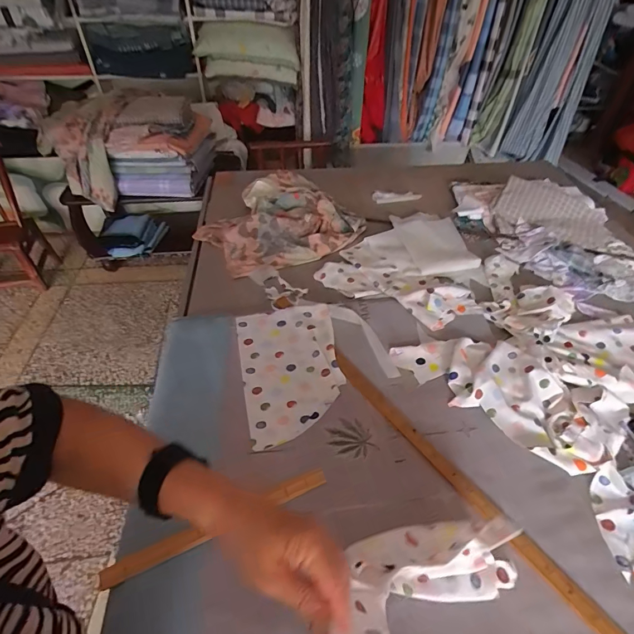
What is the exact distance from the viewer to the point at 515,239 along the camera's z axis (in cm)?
110.2

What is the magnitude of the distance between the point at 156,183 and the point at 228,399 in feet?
5.062

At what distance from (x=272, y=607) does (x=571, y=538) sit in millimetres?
427

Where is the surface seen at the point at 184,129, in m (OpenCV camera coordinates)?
(-0.649, -0.920, 1.948)

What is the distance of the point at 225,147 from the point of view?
2.299 meters

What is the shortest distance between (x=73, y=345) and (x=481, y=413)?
6.445 feet

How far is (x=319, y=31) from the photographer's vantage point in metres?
2.296

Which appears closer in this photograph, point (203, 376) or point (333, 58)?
point (203, 376)

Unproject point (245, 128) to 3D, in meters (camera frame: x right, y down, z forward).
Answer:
(-0.479, -1.259, 2.658)

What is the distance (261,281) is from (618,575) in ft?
2.720

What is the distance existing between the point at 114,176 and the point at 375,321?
165.6 centimetres

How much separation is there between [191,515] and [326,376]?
44.0 cm

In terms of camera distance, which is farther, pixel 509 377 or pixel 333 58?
pixel 333 58

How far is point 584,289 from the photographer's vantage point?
0.973 m

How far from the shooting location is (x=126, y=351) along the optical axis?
6.328 feet

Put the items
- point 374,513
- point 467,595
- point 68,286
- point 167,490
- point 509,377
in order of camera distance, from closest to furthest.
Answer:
1. point 167,490
2. point 467,595
3. point 374,513
4. point 509,377
5. point 68,286

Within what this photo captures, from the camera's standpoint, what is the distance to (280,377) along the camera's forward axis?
0.774 meters

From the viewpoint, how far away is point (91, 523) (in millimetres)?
1393

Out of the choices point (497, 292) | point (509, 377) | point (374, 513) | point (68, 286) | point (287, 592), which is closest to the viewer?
point (287, 592)

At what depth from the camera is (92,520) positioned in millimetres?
1399

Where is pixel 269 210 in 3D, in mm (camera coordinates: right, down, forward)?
(-139, -311, 1161)

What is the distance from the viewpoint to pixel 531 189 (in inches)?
47.23

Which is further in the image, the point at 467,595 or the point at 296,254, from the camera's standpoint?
the point at 296,254
